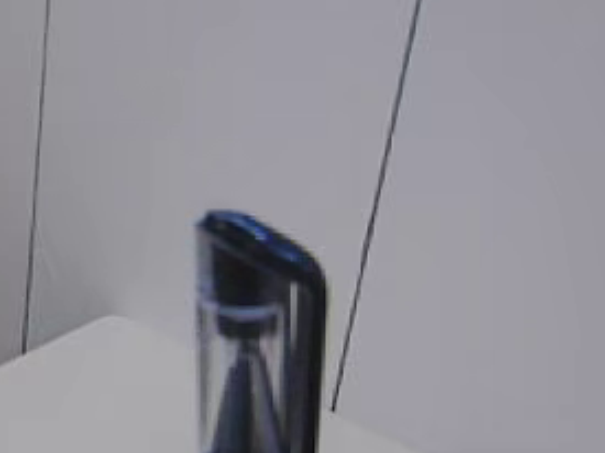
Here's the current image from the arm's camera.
Input: what is distance between the clamped pen seen at [256, 359] and the spot at pixel [504, 38]
Use inches. Use a full sentence.
Output: In the real scene, the clamped pen seen at [256, 359] and the spot at pixel [504, 38] are separated by 32.3 in, point to point.
Input: what is distance between the spot at pixel [5, 438] and the spot at pixel [16, 291]
Use inches. Use a full sentence.
Output: In the real scene, the spot at pixel [5, 438] and the spot at pixel [16, 291] are separated by 14.1 in, point to point.
Input: what is distance between the spot at pixel [152, 205] and the spot at pixel [9, 291]
Use inches. Use a full sentence.
Output: In the real scene, the spot at pixel [152, 205] and the spot at pixel [9, 291] are separated by 10.8 in, point to point.
Input: what is distance between the spot at pixel [29, 258] and the spot at pixel [370, 249]
Use inches. Use a full sentence.
Output: In the real scene, the spot at pixel [29, 258] and the spot at pixel [370, 249] are separated by 18.2 in, point to point.
Input: how far away is the clamped pen seen at [256, 359] from the camera in this shot
Use inches. Use a full sentence.
Output: Looking through the camera, the clamped pen seen at [256, 359] is about 4.0 in away.
Input: What is the depth value of the spot at pixel [5, 438], in inches? Use a full sentence.
Output: The distance from the camera to the spot at pixel [5, 438] comes out to 37.6 in.
Input: Pick the nearer of the spot at pixel [370, 249] and the spot at pixel [9, 291]. Use a full sentence.
Output: Depth-wise, of the spot at pixel [370, 249] and the spot at pixel [9, 291], the nearer is the spot at pixel [370, 249].
Input: Tell me how far into the scene the spot at pixel [504, 38] sits, measured from the camera. Use inches. Use a full sentence.
Output: Relative to the camera, the spot at pixel [504, 38] sits at a depth of 34.9 in.
